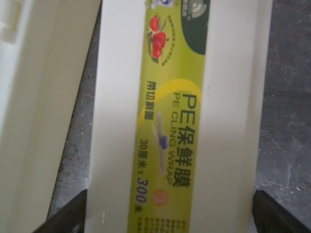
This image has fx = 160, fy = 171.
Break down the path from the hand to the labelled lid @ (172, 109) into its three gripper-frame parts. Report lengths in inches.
0.1 inches left, 1.9 inches up and 0.4 inches forward

